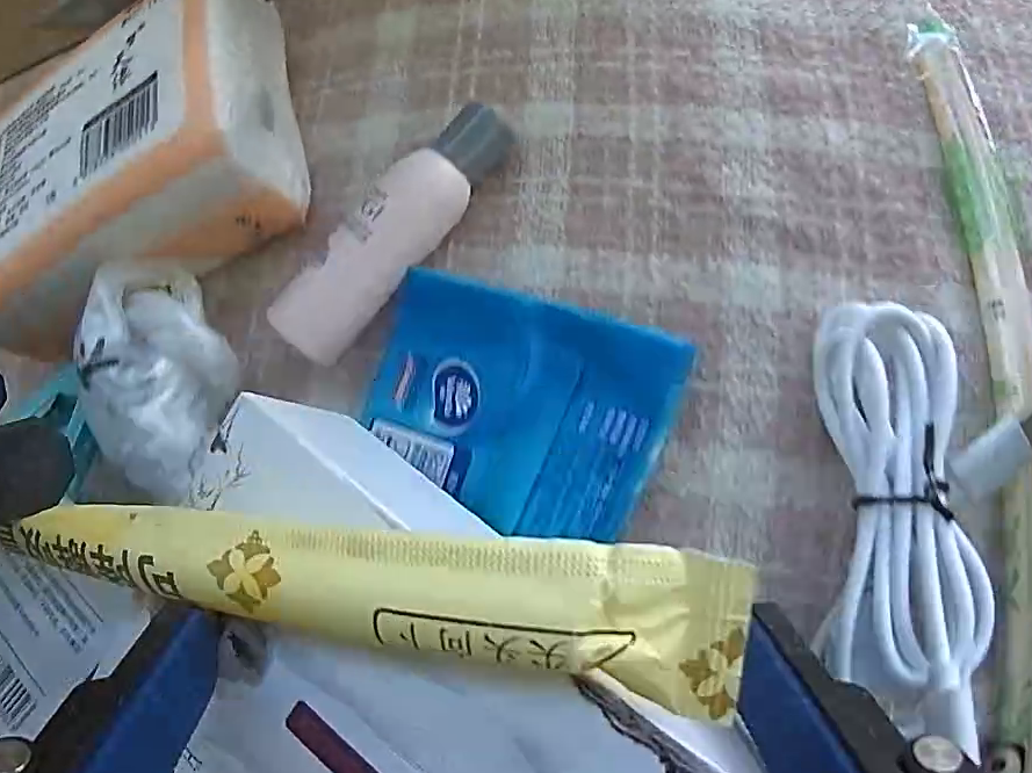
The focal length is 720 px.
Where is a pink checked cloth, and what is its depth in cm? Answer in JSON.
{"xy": [758, 44], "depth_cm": 17.6}
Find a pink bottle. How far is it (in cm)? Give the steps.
Position in the image: (384, 230)
Endpoints: (292, 347), (495, 110)
Span in the image = √((495 - 292)² + (347 - 110)²) = 312 px
Real span ≈ 9.0 cm
Depth = focal length · real span / span in the image = 720 · 9.0 / 312 = 20.8 cm
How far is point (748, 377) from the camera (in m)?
0.161
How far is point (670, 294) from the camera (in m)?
0.172
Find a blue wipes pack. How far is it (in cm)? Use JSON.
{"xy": [535, 403], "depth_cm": 17.2}
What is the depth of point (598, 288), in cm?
17.9
